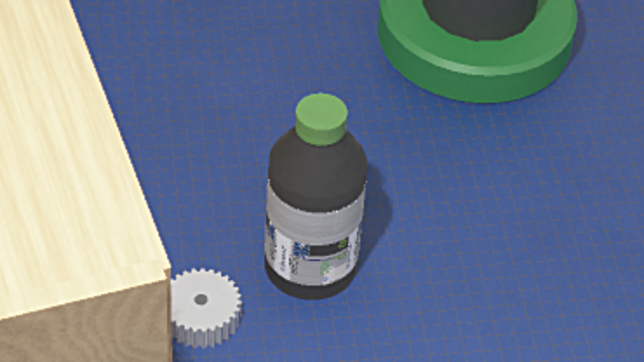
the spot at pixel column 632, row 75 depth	1.30 meters
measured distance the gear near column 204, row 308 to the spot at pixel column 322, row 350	0.08 meters
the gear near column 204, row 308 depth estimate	1.12 meters
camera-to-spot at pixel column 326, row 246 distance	1.11 meters
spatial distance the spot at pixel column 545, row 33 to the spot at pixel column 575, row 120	0.06 meters
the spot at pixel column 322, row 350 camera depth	1.12 meters
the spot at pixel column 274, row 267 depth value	1.14 meters
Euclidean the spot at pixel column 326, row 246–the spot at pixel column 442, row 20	0.23 meters
